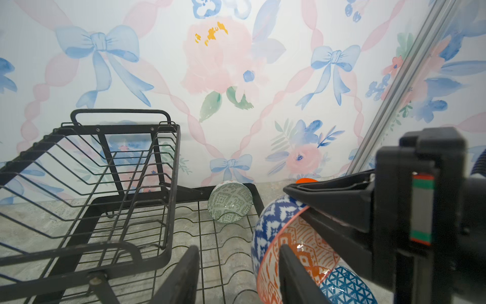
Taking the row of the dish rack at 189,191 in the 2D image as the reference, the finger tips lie below it.
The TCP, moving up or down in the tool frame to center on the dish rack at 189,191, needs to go 19.6 centimeters down.
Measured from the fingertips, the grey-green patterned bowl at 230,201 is 40.3 centimeters away.
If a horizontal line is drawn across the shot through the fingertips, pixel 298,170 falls above it.
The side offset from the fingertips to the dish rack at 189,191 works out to 12.9 centimeters to the left.
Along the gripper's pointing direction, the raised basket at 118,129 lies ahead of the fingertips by 26.1 centimeters.
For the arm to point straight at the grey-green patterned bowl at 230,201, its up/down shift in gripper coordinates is 24.0 centimeters down.
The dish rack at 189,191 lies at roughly 45.6 centimeters from the camera.
